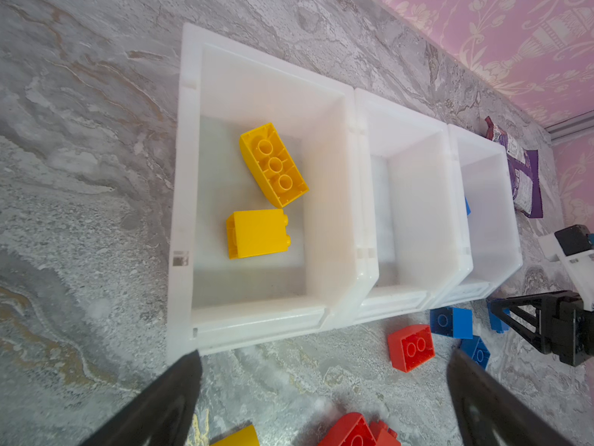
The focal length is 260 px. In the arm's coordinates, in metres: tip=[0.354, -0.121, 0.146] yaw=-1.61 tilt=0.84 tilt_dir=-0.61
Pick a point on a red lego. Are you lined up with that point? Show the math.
Red lego: pixel (411, 341)
Where the gripper would land if lowered straight down: (250, 327)
Error right in the picture ≈ 0.183 m
Error up in the picture ≈ -0.034 m
Picture right, in the arm's axes = (cos(yaw), sin(yaw)) = (cos(-1.61), sin(-1.61)) = (-0.039, -0.999)
Picture up, in the arm's axes = (-sin(yaw), cos(yaw)) = (0.999, -0.039)
Move = error right × picture right + error up × picture up = 0.183 × (-0.039, -0.999) + (-0.034) × (0.999, -0.039) = (-0.041, -0.181) m
Target = tip + move = (0.354, -0.121) + (-0.041, -0.181) = (0.313, -0.302) m
Length of the move = √((-0.041)² + (-0.181)²) = 0.186 m
Lined up (within 0.02 m)? 0.186 ≥ 0.02, so no
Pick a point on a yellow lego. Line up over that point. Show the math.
Yellow lego: pixel (270, 162)
Where the gripper would land if lowered straight down: (250, 327)
Error right in the picture ≈ 0.015 m
Error up in the picture ≈ 0.120 m
Picture right, in the arm's axes = (cos(yaw), sin(yaw)) = (cos(-1.61), sin(-1.61)) = (-0.039, -0.999)
Picture up, in the arm's axes = (-sin(yaw), cos(yaw)) = (0.999, -0.039)
Move = error right × picture right + error up × picture up = 0.015 × (-0.039, -0.999) + 0.120 × (0.999, -0.039) = (0.119, -0.020) m
Target = tip + move = (0.354, -0.121) + (0.119, -0.020) = (0.473, -0.141) m
Length of the move = √(0.119² + (-0.020)²) = 0.121 m
Lined up already (within 0.02 m)? 0.121 ≥ 0.02, so no
